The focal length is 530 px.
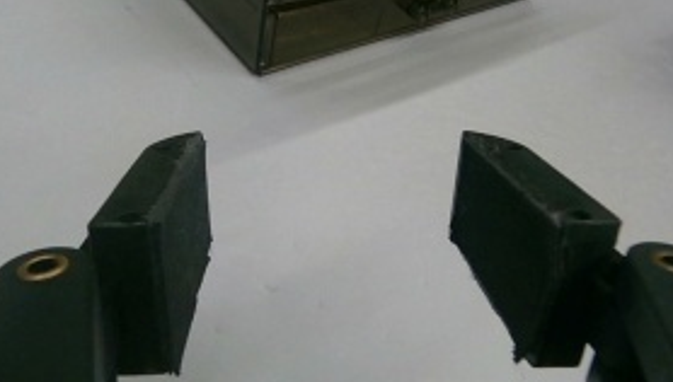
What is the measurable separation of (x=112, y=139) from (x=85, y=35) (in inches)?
2.95

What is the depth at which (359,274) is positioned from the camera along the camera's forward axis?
0.202 meters

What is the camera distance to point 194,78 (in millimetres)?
253

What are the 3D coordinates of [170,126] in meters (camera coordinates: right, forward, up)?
(-0.073, 0.228, 0.028)

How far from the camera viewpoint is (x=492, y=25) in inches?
13.93

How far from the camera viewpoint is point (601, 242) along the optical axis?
3.18 inches

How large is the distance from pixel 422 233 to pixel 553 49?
7.79 inches

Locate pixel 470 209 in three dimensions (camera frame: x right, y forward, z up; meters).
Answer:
(0.027, 0.108, -0.004)

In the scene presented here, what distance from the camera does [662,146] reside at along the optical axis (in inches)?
12.14

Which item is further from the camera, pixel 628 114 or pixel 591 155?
pixel 628 114

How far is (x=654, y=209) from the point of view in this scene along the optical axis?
0.886 ft

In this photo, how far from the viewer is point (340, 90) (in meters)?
0.272

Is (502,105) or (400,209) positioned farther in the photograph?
(502,105)

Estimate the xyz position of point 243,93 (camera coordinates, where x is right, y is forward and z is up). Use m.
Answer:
(-0.046, 0.254, 0.047)

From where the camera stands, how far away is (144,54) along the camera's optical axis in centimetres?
25.6

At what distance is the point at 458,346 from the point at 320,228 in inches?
2.70

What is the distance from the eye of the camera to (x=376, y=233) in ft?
0.712

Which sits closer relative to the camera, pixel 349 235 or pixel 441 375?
pixel 441 375

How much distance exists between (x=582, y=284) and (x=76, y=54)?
0.795ft

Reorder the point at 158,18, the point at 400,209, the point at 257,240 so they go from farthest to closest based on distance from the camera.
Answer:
the point at 158,18, the point at 400,209, the point at 257,240

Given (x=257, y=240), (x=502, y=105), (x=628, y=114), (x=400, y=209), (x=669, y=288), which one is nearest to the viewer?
(x=669, y=288)

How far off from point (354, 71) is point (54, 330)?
243 millimetres

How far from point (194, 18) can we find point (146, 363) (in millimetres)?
241
